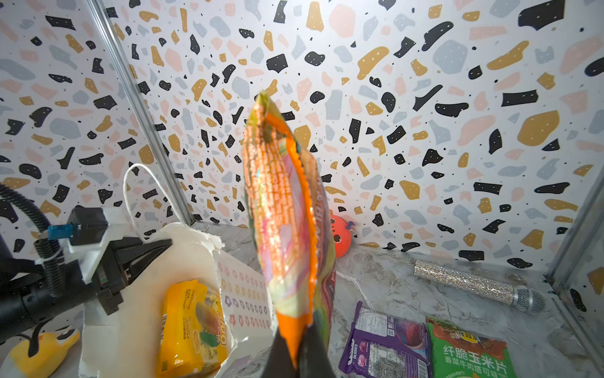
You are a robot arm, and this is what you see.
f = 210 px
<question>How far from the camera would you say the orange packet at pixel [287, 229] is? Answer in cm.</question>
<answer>6.7cm</answer>
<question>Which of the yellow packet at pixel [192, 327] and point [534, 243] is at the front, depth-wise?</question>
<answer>the yellow packet at pixel [192, 327]</answer>
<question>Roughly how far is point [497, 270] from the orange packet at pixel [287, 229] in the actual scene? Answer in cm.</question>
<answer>72.2cm</answer>
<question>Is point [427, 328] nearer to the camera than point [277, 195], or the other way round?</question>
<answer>point [277, 195]</answer>
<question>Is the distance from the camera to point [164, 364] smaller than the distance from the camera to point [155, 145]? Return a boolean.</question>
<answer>true</answer>
